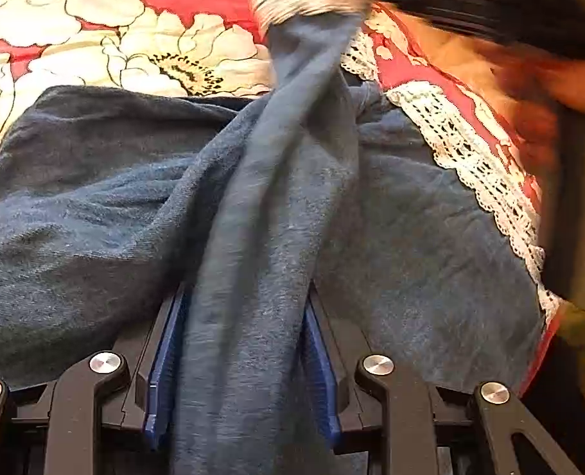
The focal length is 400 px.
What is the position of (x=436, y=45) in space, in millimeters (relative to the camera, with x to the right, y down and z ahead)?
(190, -234, 436)

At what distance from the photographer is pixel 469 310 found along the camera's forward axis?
178 millimetres

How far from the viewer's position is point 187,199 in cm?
11.2

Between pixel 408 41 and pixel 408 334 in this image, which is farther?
pixel 408 41

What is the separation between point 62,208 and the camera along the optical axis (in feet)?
0.345

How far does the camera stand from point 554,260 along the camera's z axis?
0.141 m

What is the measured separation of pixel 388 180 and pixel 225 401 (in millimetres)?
149

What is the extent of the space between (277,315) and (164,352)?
3.4 cm

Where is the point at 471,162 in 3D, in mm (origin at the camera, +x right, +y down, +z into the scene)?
(128, -49, 258)

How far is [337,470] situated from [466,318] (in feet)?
0.318

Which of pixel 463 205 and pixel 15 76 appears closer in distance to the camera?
pixel 15 76

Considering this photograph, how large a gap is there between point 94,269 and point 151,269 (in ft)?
0.050

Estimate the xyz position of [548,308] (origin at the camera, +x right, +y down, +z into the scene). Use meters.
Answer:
(0.175, 0.052, 0.226)

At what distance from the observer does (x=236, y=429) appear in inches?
3.60

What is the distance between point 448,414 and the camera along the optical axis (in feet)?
0.234

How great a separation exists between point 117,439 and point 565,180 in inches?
6.72

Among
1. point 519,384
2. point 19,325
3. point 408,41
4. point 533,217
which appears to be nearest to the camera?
point 19,325

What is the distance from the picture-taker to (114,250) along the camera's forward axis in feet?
0.310

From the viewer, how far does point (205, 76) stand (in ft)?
0.667

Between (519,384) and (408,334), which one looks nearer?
(408,334)

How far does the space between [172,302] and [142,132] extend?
7.7 cm

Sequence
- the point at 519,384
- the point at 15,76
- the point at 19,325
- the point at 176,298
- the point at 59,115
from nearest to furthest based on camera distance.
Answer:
1. the point at 19,325
2. the point at 176,298
3. the point at 59,115
4. the point at 15,76
5. the point at 519,384

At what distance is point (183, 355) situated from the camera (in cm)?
9.6
